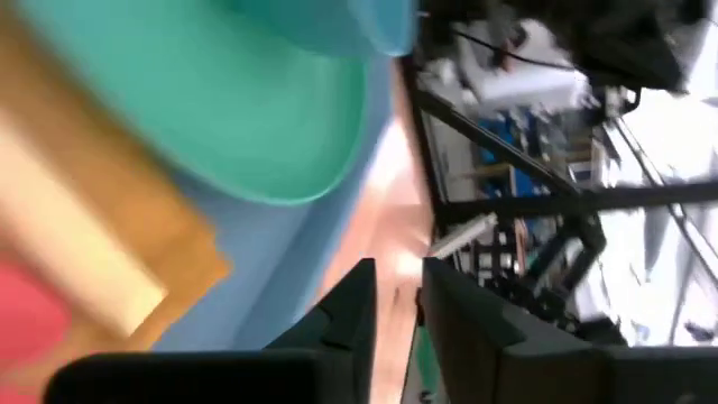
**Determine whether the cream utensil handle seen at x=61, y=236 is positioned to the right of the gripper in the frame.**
no

